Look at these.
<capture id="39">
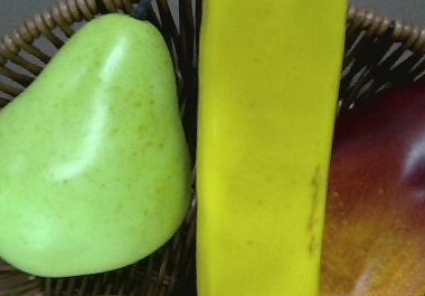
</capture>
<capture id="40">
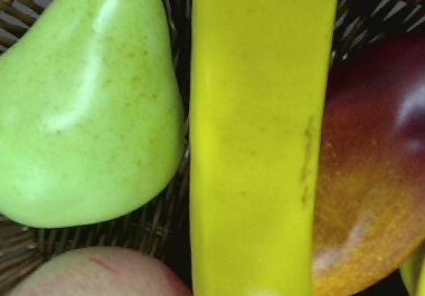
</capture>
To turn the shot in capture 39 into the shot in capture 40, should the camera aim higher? no
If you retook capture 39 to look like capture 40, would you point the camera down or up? down
